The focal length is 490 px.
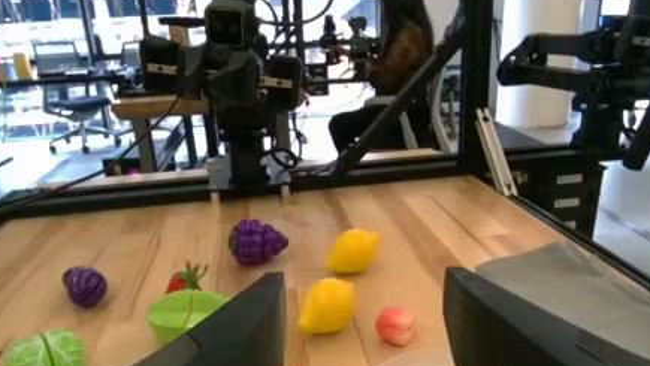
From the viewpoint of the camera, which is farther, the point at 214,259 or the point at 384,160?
the point at 384,160

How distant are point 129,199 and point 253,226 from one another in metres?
0.30

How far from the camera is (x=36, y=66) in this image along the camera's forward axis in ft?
13.23

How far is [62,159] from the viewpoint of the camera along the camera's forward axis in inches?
159.30

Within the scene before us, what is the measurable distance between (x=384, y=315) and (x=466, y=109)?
0.49 m

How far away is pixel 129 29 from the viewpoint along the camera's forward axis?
13.623ft

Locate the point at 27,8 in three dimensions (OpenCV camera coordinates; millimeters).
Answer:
(-2439, -1431, 3966)

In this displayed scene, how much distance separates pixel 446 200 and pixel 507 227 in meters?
0.12

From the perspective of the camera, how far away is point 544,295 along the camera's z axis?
0.42 meters

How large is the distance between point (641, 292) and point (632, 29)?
17.80 inches

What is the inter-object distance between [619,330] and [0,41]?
15.775 feet

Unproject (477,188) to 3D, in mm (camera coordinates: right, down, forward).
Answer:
(230, 10, 735)

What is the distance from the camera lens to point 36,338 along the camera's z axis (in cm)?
34.1

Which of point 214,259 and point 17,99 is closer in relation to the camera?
point 214,259

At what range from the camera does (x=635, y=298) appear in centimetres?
41.0

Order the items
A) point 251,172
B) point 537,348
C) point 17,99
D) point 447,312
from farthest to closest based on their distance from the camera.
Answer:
point 17,99, point 251,172, point 447,312, point 537,348

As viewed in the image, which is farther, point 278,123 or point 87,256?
point 278,123

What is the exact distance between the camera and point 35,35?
401.0cm

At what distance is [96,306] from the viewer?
1.496 ft

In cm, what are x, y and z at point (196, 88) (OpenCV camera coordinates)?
(-14.3, -10.4, 54.2)

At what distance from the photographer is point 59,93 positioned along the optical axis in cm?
403.5

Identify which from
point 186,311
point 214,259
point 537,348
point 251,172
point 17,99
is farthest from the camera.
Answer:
point 17,99

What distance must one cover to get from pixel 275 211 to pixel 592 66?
22.14 inches
